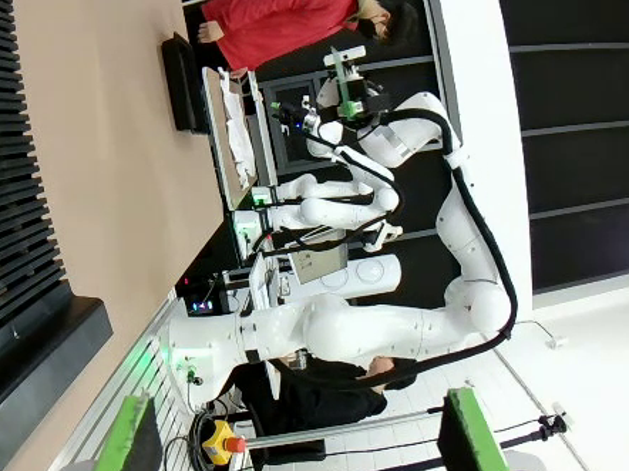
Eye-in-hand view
Give me the depth of pixel <622, 158>. (in m) Just the number. 4.99
how far apart pixel <131, 103> and pixel <83, 292>
(in m) Just the number. 0.31
Could you estimate how far pixel <131, 103> is from the camera (m)? Just the number. 0.63
Could you tell me how far apart pixel <550, 161> and pixel <577, 303> really are (m)? Just the number. 1.61
Work out which of pixel <170, 356> and pixel <577, 303> is closer to the camera. pixel <170, 356>
farther from camera: pixel <550, 161> or pixel <540, 399>? pixel <550, 161>
